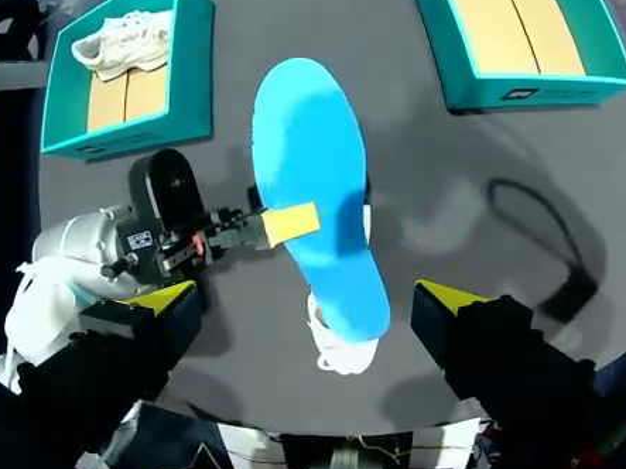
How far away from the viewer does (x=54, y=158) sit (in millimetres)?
573

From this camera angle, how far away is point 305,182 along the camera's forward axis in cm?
22.3

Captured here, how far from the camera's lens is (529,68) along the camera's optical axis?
377 mm

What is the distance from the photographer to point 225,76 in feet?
1.550

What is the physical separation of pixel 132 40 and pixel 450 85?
57.6 cm

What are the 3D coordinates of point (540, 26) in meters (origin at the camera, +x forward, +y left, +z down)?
(0.353, -0.465, -0.380)

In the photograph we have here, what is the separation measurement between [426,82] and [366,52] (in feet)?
0.371

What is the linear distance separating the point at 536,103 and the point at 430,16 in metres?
0.243

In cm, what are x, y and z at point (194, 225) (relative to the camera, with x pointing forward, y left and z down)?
(23.0, 9.6, -0.5)

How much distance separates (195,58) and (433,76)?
40.5 centimetres

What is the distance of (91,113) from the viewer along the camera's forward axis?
52.6cm

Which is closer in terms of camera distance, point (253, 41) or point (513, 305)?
point (513, 305)

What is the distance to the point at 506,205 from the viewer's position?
425mm

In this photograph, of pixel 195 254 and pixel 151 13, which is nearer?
pixel 195 254

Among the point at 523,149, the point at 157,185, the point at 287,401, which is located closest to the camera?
the point at 157,185

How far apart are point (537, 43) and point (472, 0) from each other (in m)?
0.155

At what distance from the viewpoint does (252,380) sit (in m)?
0.535

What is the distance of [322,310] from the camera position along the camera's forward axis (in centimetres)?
26.1

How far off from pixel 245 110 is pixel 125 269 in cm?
35.7

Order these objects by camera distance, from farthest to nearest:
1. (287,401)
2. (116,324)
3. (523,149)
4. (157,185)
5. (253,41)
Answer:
1. (287,401)
2. (253,41)
3. (523,149)
4. (157,185)
5. (116,324)

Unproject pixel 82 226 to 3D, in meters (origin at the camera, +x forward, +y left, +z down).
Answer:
(0.243, 0.236, 0.004)

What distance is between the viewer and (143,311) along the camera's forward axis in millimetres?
76

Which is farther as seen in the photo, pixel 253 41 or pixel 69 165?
pixel 69 165
